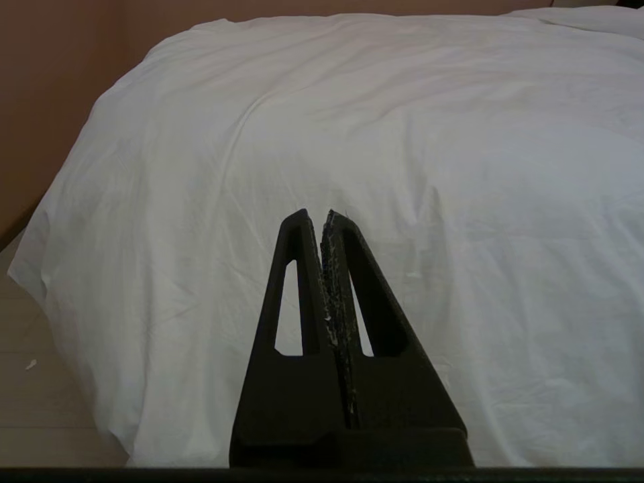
How do the spot at pixel 504,28 and the spot at pixel 486,421 compare, which is closer to the camera?
the spot at pixel 486,421
Of the spot at pixel 461,20 and the spot at pixel 542,215, which one is farther from the camera?
the spot at pixel 461,20
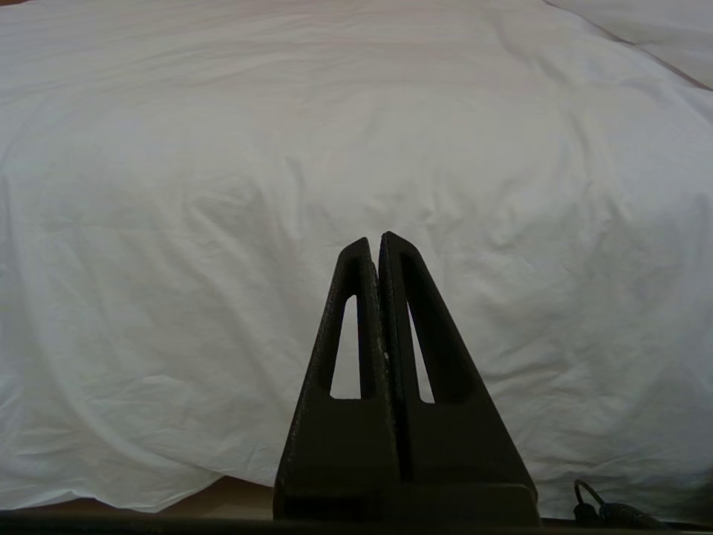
How do the spot at pixel 304,78 and the spot at pixel 551,125 compare, which is closer to the camera?
the spot at pixel 551,125
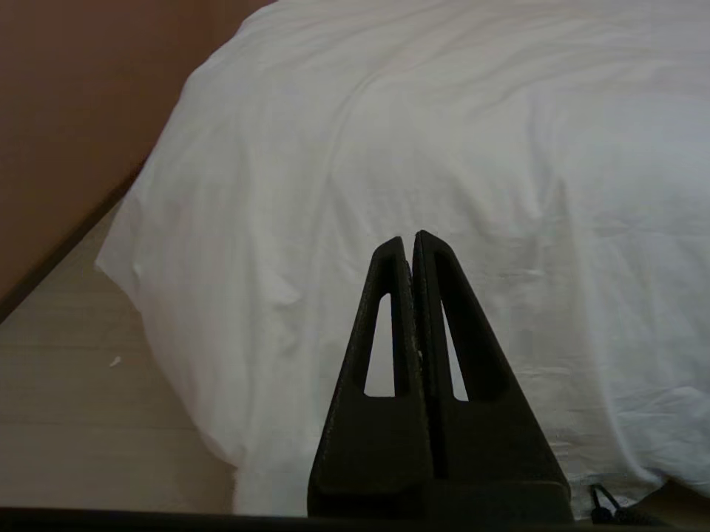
How do the spot at pixel 7,168 and the spot at pixel 617,297 compare, which is closer to the camera?
the spot at pixel 617,297
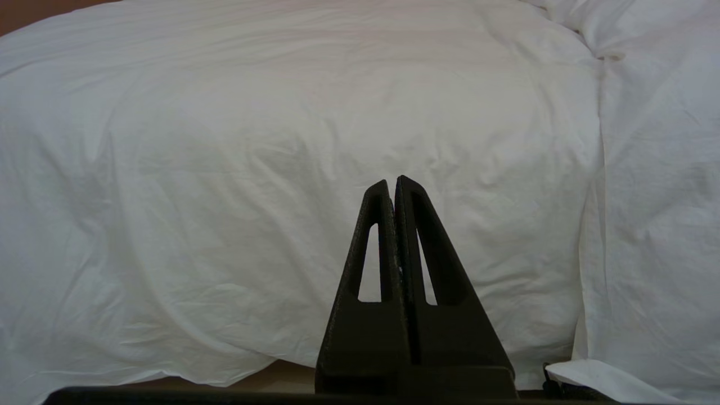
How do the spot at pixel 258,374 and the spot at pixel 545,242 compare, which is closer to the camera?
the spot at pixel 545,242
